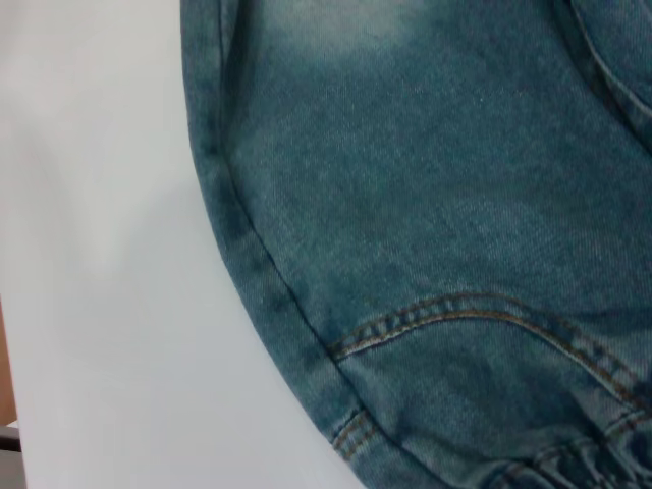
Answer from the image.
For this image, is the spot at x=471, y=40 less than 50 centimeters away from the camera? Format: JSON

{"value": true}

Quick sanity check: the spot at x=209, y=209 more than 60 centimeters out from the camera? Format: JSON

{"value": false}

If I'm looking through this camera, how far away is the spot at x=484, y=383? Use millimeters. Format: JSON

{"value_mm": 246}

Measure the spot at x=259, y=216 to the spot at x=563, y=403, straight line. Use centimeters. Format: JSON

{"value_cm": 15.3}

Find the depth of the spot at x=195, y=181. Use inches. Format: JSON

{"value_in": 12.2}

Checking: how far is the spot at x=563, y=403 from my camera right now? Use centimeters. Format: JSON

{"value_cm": 23.8}

